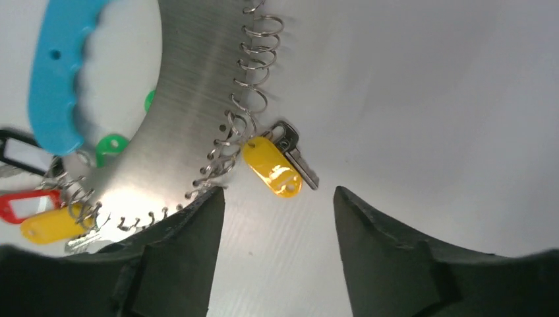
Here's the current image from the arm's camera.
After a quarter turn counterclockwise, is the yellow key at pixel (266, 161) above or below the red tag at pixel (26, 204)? above
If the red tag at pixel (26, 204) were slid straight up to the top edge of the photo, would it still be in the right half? no
